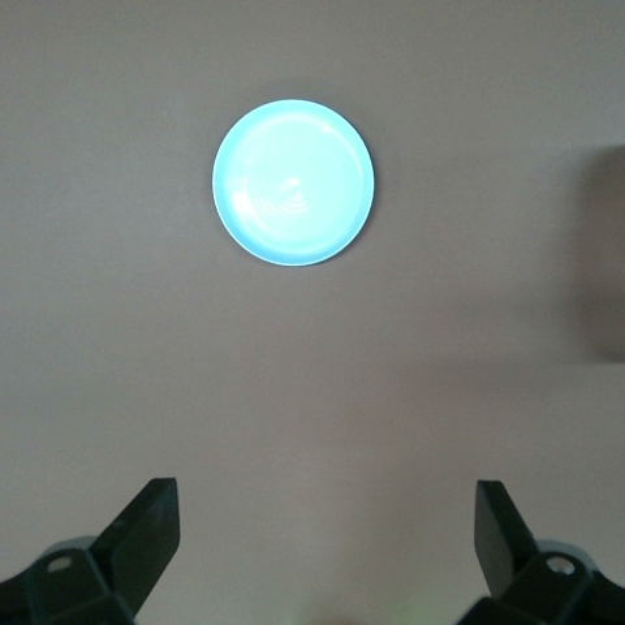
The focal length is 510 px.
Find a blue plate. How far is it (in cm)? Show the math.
Position in the image: (292, 172)
Opposite edges: (292, 100), (292, 264)
Size in the image = 264 - 100 = 164 px
Physical size: about 18.4 cm
Distance from the camera = focal length * physical size / size in the image = 510 * 18.4 / 164 = 57.2 cm
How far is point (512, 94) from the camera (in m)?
0.572
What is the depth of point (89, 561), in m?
0.110
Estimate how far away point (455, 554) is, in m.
0.657
